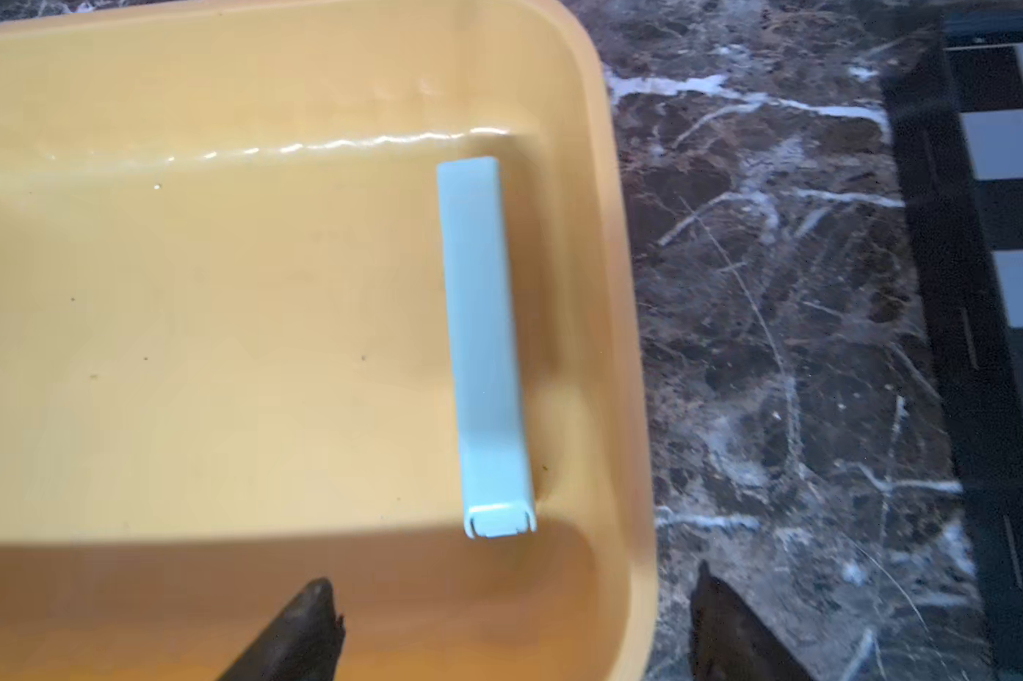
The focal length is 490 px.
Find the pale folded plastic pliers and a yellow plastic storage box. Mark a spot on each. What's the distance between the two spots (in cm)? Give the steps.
Pale folded plastic pliers: pixel (486, 346), depth ≈ 19.3 cm
Yellow plastic storage box: pixel (117, 41), depth ≈ 19.5 cm
Gap in the image plane ≈ 18.4 cm
Depth gap = 19.5 - 19.3 = 0.2 cm
Distance = √(gap in the image plane² + depth gap²) = √(18.4² + 0.2²) = 18.4 cm
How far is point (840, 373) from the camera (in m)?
0.218
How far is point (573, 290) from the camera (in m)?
0.231
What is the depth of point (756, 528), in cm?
20.8
